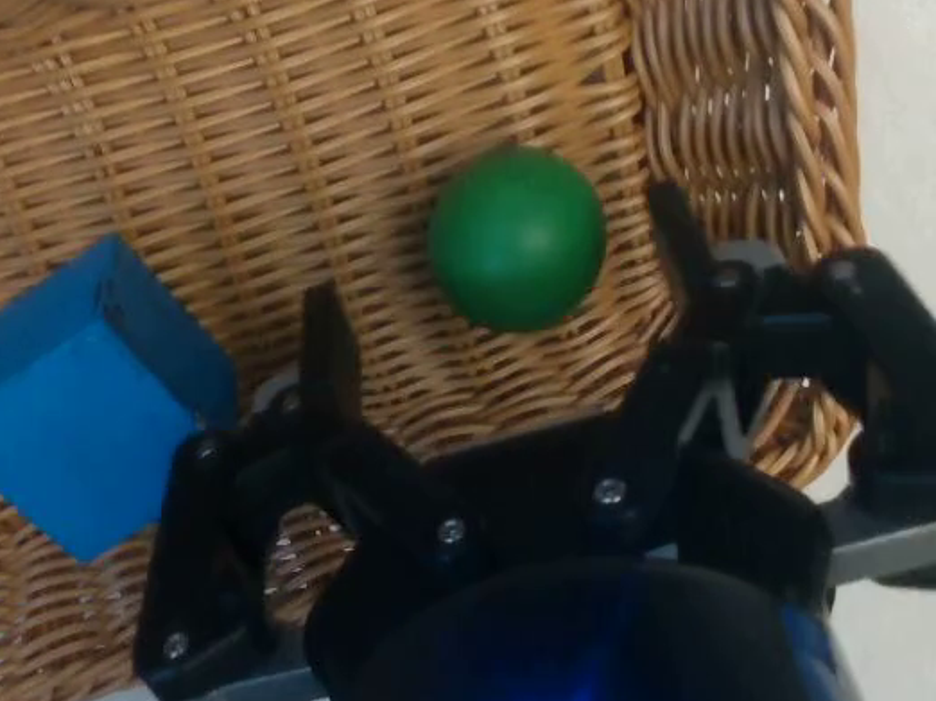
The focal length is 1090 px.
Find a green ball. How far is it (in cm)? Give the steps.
Pixel: (519, 235)
Endpoints: (517, 146), (517, 330)
Span in pixels = 330 − 146 = 184 px
Actual span ≈ 4.4 cm
Depth = focal length × actual span ÷ span in pixels = 1090 × 4.4 ÷ 184 = 26.1 cm
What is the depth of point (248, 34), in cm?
26.3
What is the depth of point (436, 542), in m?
0.138
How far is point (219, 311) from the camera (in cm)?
29.5
